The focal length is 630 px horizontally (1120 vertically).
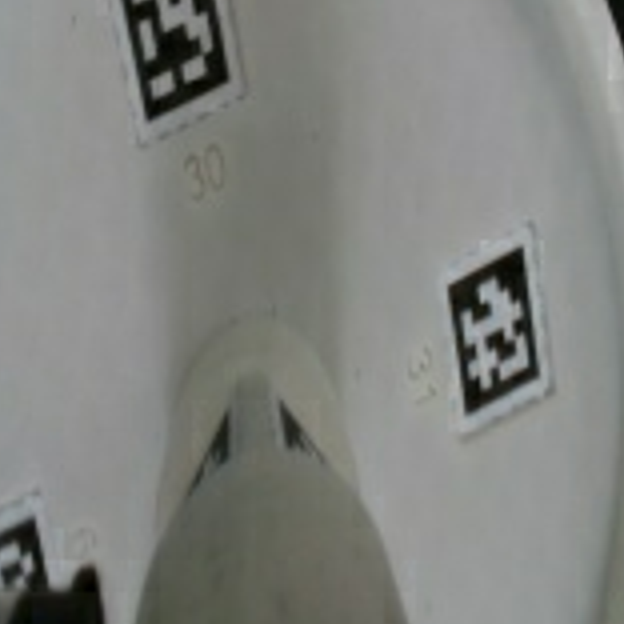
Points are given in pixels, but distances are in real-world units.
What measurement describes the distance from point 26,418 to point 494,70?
12.0cm

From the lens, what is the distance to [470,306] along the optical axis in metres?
0.158

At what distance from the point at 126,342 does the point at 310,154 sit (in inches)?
1.98

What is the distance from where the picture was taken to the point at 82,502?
0.153 metres

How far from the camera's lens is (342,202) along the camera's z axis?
0.152m

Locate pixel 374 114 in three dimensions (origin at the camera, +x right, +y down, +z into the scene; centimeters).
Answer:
(1.5, -2.7, 15.1)

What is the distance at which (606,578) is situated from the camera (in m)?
0.167

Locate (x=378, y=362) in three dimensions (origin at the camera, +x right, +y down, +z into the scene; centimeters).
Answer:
(1.7, 0.7, 15.7)

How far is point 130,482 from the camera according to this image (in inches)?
6.06

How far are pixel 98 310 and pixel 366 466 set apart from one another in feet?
0.224

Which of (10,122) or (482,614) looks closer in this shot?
(10,122)

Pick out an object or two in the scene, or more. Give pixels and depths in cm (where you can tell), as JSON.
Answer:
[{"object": "disc", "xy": [314, 218], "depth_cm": 15.2}, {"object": "leg", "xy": [354, 598]}]

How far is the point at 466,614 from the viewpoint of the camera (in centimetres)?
16.6

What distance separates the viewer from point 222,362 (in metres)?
0.146

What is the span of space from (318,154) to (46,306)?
6.6 centimetres

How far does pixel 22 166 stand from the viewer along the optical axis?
0.144m
